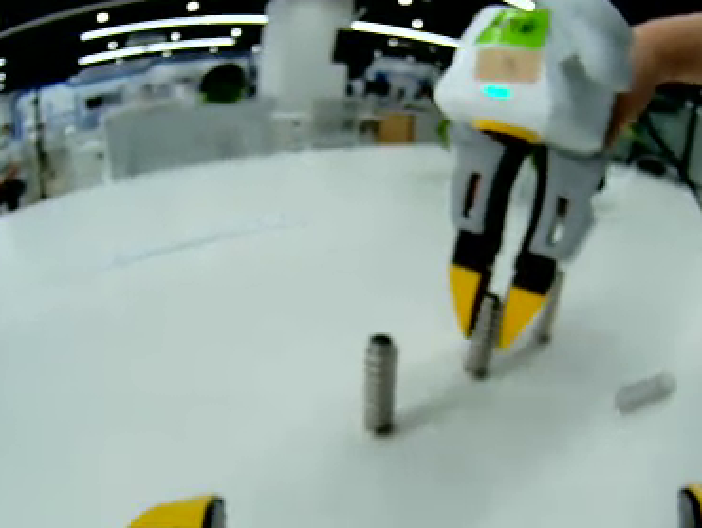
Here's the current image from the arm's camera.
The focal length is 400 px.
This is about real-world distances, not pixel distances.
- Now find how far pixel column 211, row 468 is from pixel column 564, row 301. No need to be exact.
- 321 millimeters.
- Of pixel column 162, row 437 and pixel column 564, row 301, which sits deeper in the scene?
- Pixel column 564, row 301.
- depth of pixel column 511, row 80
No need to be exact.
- 128 millimeters.
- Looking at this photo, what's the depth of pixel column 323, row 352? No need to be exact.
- 270 millimeters.
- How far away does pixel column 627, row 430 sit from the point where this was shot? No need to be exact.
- 184 millimeters.
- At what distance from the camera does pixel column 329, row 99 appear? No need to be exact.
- 3011 millimeters.
